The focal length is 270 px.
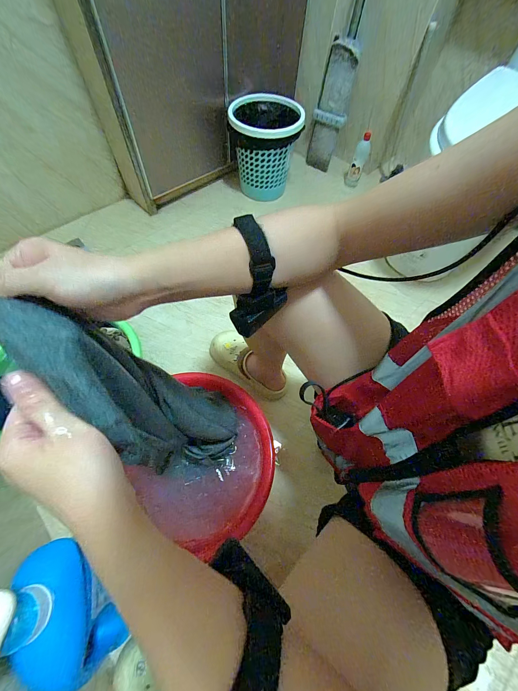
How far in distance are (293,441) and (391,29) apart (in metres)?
1.366

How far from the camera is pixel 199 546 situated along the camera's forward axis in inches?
19.00

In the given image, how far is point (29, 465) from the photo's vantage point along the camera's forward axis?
17.1cm

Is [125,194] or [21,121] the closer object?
[21,121]

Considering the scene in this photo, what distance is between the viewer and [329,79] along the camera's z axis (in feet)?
3.186

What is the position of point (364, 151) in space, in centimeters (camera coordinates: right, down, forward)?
(41.8, -77.2, 106.9)

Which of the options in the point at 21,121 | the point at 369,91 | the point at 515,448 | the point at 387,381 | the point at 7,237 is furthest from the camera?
the point at 369,91

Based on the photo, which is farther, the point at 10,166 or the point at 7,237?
the point at 7,237

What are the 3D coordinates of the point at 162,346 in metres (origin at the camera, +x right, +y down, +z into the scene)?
(-0.291, 0.002, 0.808)

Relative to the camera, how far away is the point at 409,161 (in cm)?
121.2

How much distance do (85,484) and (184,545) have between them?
41.3 centimetres

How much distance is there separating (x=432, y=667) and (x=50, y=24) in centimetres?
134.7

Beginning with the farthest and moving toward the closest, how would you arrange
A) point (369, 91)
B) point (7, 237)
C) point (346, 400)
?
point (369, 91)
point (7, 237)
point (346, 400)

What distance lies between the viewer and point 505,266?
21.0 cm

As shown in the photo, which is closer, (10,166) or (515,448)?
(515,448)

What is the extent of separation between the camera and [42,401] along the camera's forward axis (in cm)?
18.7

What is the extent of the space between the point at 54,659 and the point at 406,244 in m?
0.713

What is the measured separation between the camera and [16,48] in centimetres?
66.7

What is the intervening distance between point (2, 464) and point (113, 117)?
1064 millimetres

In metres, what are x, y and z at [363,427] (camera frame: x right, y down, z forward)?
(0.132, 0.103, 0.338)

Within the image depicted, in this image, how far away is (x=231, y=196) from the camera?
1112mm

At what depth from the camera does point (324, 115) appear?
104.3 cm
